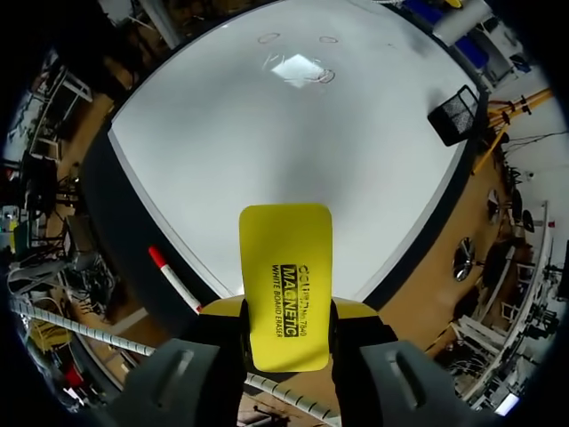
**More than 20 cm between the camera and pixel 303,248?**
No.

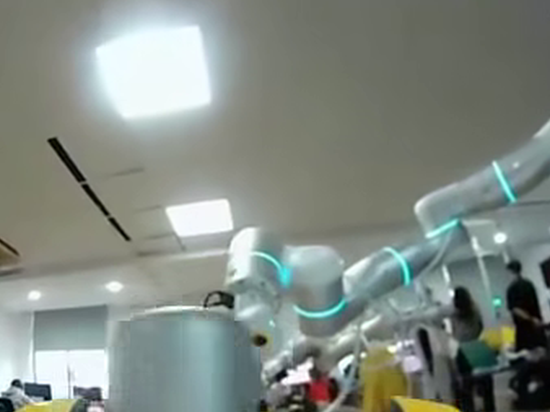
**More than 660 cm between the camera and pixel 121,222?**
No.

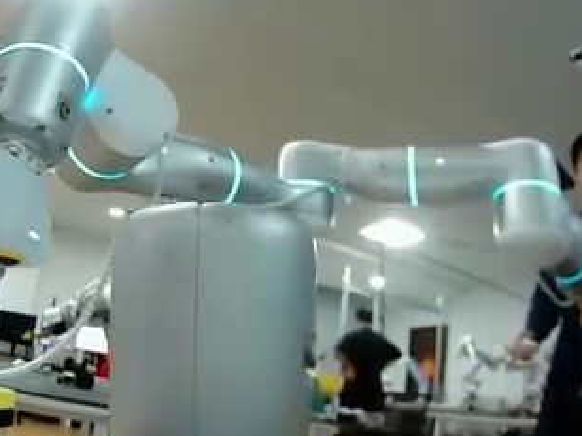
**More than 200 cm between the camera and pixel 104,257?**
Yes.

